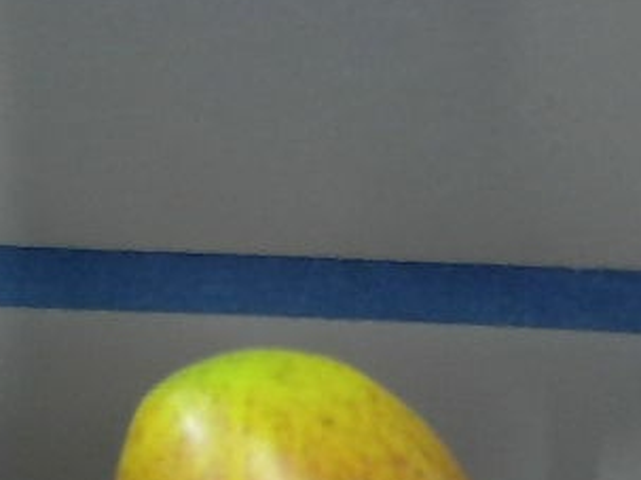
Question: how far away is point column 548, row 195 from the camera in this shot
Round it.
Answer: It's roughly 17 cm from the lens.

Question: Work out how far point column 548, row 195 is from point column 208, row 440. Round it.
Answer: Roughly 8 cm.

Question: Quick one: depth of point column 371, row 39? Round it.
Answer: The camera is 17 cm from point column 371, row 39.

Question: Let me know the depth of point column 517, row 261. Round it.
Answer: The depth is 17 cm.

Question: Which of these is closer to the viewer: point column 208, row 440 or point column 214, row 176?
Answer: Going with point column 208, row 440.

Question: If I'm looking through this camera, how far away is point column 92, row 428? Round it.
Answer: That's 17 cm.

